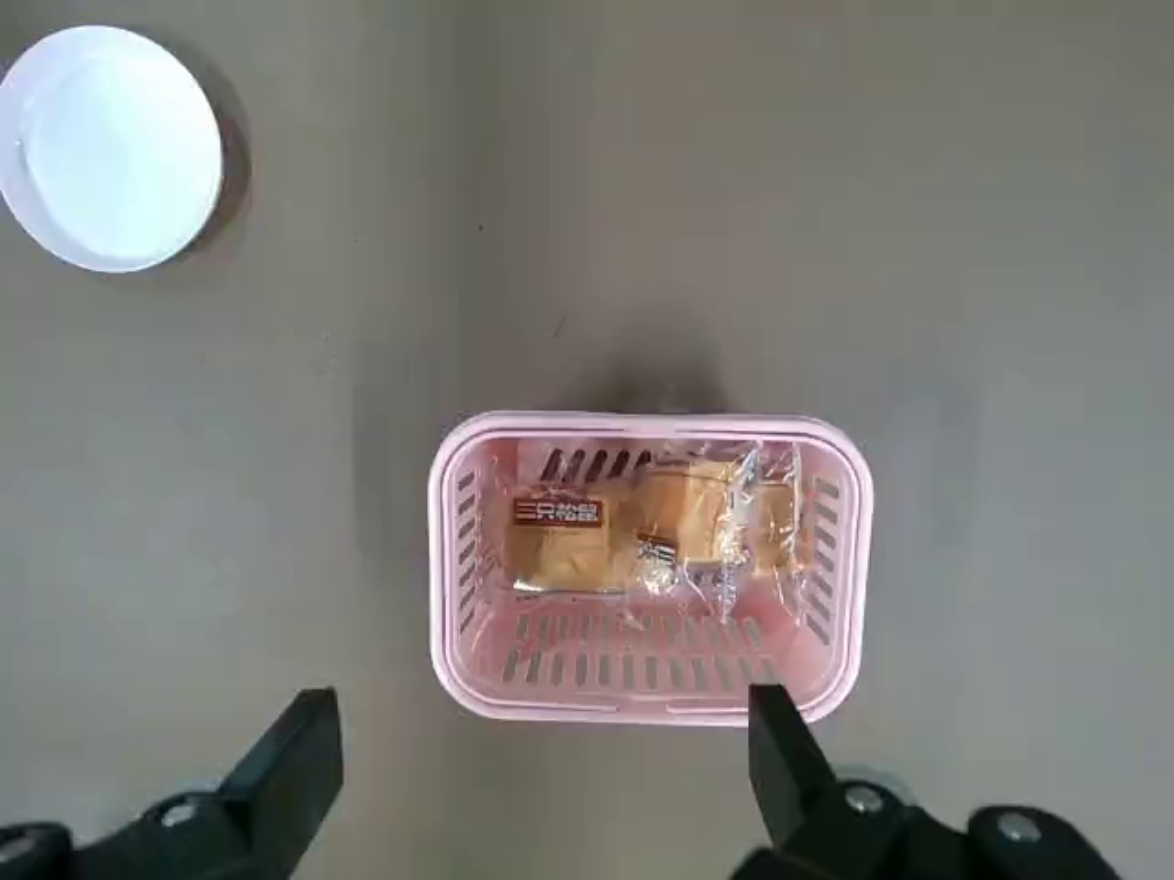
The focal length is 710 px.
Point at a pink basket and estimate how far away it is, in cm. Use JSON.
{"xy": [556, 659], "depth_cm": 51.9}
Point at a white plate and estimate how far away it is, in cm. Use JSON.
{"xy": [112, 164], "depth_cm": 56.7}
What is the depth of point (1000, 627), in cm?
59.6
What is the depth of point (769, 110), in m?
0.547
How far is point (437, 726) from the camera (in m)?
0.629
